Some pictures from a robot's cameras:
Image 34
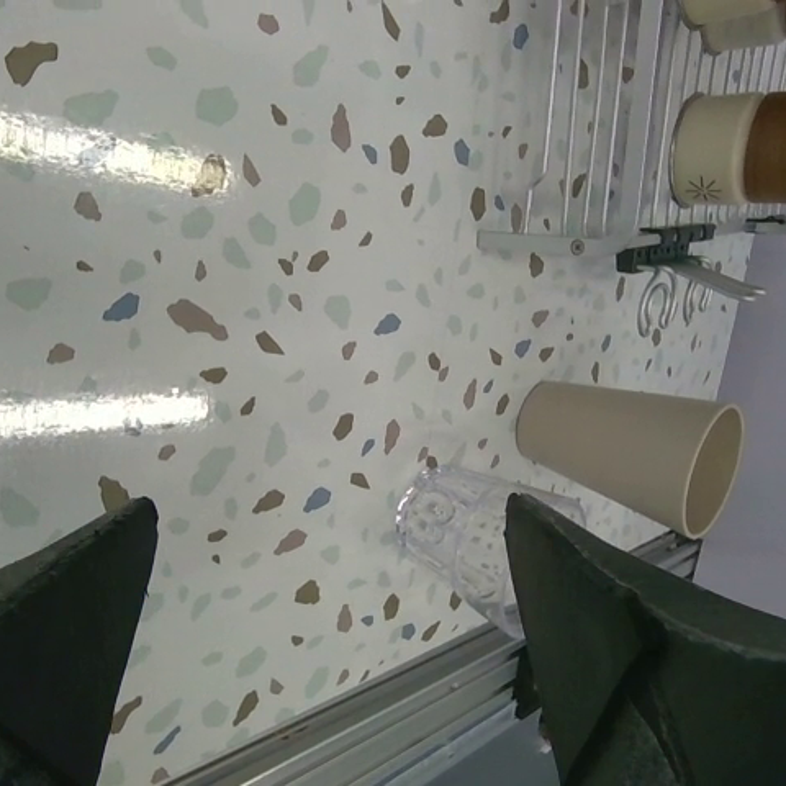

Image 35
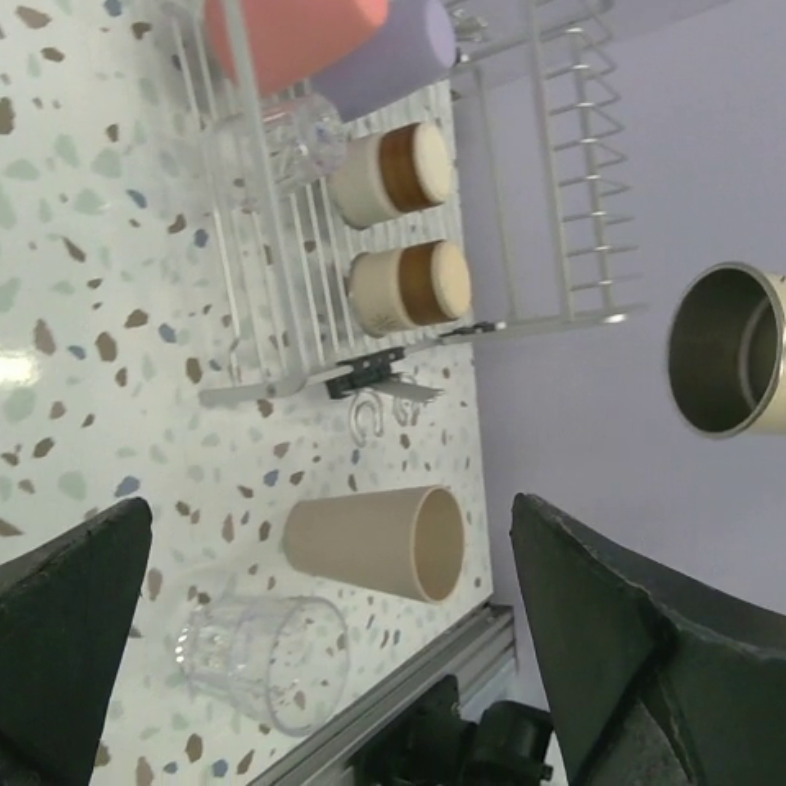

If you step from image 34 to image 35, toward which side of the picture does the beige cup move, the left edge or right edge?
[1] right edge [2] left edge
2
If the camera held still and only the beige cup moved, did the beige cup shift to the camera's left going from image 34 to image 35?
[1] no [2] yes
2
